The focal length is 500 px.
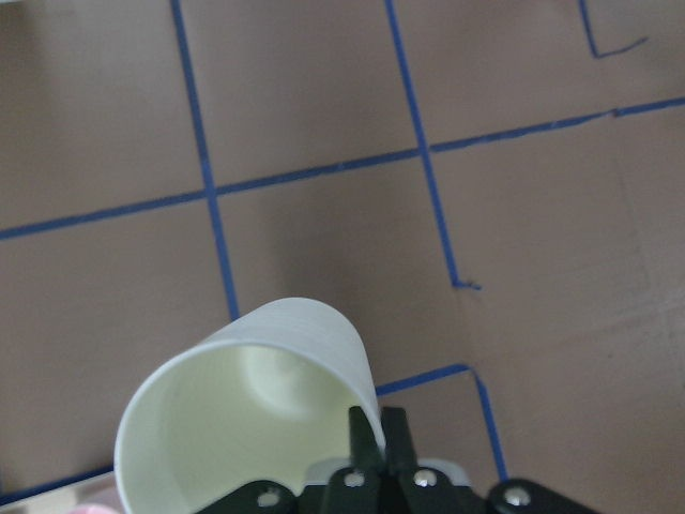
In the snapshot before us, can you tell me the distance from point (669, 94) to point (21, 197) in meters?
0.71

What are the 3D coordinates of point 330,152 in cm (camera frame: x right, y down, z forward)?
(-1.7, -10.6, 50.7)

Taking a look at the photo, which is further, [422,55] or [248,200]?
[422,55]

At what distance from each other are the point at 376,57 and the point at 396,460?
485mm

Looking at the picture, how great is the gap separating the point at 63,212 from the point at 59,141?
0.225 ft

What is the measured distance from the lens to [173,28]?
497mm

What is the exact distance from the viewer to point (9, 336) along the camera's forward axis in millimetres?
436

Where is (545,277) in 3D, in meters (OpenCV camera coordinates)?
(0.214, 0.023, 0.534)

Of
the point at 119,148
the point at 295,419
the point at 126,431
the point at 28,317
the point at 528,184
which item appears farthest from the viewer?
the point at 528,184

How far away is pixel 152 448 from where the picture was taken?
166 millimetres

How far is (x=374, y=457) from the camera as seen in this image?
0.13 meters

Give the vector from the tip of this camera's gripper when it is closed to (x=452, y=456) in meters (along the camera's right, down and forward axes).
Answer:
(0.092, 0.139, 0.328)

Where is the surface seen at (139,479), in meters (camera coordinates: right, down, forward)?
(-0.066, 0.071, 0.157)

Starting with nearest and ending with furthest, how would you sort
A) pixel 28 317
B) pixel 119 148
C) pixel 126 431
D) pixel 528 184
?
pixel 126 431 < pixel 28 317 < pixel 119 148 < pixel 528 184

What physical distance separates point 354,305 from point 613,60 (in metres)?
0.43

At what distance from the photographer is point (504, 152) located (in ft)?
1.78

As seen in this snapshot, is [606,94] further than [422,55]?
Yes

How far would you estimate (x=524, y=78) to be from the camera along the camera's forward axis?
56.0 centimetres

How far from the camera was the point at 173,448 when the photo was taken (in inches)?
6.88

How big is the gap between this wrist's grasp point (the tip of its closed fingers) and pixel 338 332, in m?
0.05

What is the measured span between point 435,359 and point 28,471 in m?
0.38

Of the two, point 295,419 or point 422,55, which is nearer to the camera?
point 295,419

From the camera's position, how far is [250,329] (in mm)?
164

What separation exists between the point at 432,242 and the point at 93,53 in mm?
386

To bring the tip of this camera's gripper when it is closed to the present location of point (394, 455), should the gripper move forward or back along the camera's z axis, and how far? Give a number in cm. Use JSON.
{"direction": "back", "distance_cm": 3.4}

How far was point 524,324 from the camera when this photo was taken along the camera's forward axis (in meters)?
0.52

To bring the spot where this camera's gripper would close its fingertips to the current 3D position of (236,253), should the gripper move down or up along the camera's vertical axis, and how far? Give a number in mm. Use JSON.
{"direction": "up", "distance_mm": 61}
